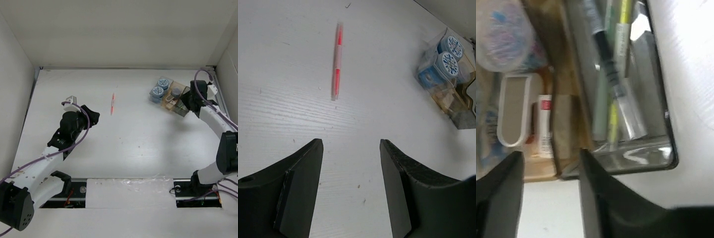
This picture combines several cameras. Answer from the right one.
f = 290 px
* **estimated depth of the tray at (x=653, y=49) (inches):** 8.8
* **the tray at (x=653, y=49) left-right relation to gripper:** right
